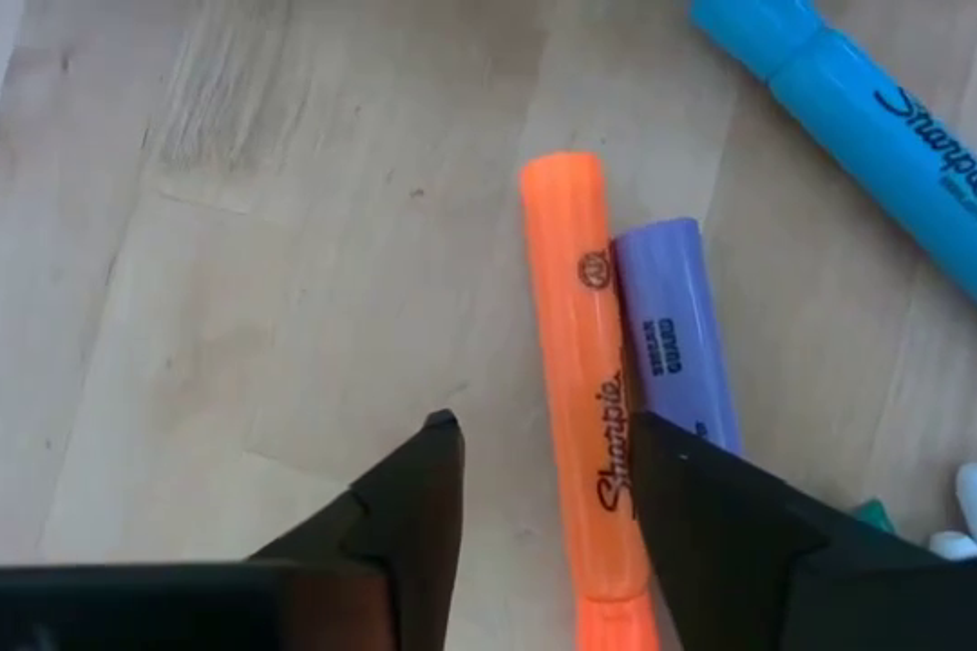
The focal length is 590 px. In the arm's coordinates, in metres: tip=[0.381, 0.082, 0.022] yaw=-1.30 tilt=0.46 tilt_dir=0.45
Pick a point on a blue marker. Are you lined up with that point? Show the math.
Blue marker: at (889, 134)
Spot straight below the gripper: (540, 429)
Gap right in the image ≈ 0.069 m
Gap up in the image ≈ 0.058 m
Image right, in the arm's axes = (cos(yaw), sin(yaw)) = (cos(-1.30), sin(-1.30)) = (0.267, -0.964)
Image up, in the arm's axes = (-sin(yaw), cos(yaw)) = (0.964, 0.267)
Move = gap right * image right + gap up * image up = 0.069 * (0.267, -0.964) + 0.058 * (0.964, 0.267) = (0.074, -0.051) m
New position = tip + move = (0.381, 0.082) + (0.074, -0.051) = (0.455, 0.031) m
Length of the move = sqrt(0.074^2 + (-0.051)^2) = 0.090 m
Lined up (within 0.02 m)? 0.090 >= 0.02, so no
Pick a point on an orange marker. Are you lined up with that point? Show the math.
Orange marker: at (588, 398)
Spot straight below the gripper: (540, 429)
Gap right in the image ≈ 0.010 m
Gap up in the image ≈ 0.006 m
Image right, in the arm's axes = (cos(yaw), sin(yaw)) = (cos(-1.30), sin(-1.30)) = (0.267, -0.964)
Image up, in the arm's axes = (-sin(yaw), cos(yaw)) = (0.964, 0.267)
Move = gap right * image right + gap up * image up = 0.010 * (0.267, -0.964) + 0.006 * (0.964, 0.267) = (0.008, -0.008) m
New position = tip + move = (0.381, 0.082) + (0.008, -0.008) = (0.389, 0.074) m
Length of the move = sqrt(0.008^2 + (-0.008)^2) = 0.011 m
Lined up (within 0.02 m)? 0.011 < 0.02, so yes
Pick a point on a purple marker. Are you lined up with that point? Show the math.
Purple marker: at (672, 353)
Spot straight below the gripper: (540, 429)
Gap right in the image ≈ 0.026 m
Gap up in the image ≈ 0.015 m
Image right, in the arm's axes = (cos(yaw), sin(yaw)) = (cos(-1.30), sin(-1.30)) = (0.267, -0.964)
Image up, in the arm's axes = (-sin(yaw), cos(yaw)) = (0.964, 0.267)
Move = gap right * image right + gap up * image up = 0.026 * (0.267, -0.964) + 0.015 * (0.964, 0.267) = (0.021, -0.021) m
New position = tip + move = (0.381, 0.082) + (0.021, -0.021) = (0.402, 0.061) m
Length of the move = sqrt(0.021^2 + (-0.021)^2) = 0.030 m
Lined up (within 0.02 m)? 0.030 >= 0.02, so no
